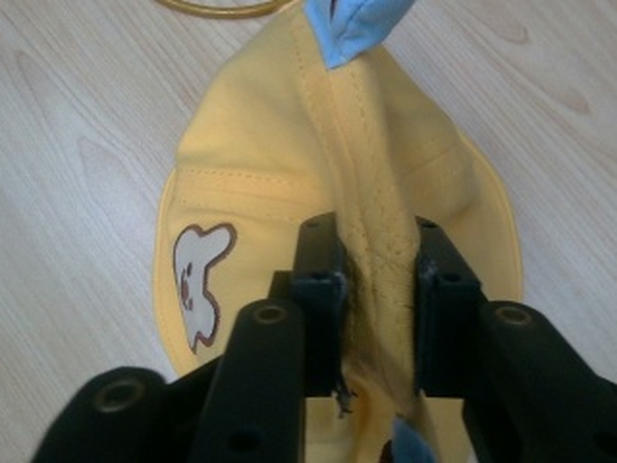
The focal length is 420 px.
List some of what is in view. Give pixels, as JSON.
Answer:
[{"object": "yellow hat", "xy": [342, 174]}]

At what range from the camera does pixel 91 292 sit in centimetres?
21.6

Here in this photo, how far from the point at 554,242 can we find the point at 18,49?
0.994 feet

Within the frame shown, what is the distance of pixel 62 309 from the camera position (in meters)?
0.215

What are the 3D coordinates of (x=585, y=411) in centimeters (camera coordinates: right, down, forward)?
(3.4, 2.2, 5.0)

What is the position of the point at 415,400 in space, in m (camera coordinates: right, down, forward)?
(0.022, 0.034, 0.084)

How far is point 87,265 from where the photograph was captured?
21.7 cm

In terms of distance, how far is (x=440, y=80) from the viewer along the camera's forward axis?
8.75 inches

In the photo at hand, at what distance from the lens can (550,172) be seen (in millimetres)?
216

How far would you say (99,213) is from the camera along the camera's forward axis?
8.65 inches

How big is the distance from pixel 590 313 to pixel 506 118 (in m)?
0.110

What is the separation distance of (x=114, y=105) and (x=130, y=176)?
40 millimetres

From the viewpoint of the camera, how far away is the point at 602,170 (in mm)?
215

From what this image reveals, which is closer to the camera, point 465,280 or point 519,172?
point 465,280

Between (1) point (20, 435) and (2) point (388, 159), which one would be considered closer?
(2) point (388, 159)

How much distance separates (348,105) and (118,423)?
7.3 centimetres

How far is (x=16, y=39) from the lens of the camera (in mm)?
230
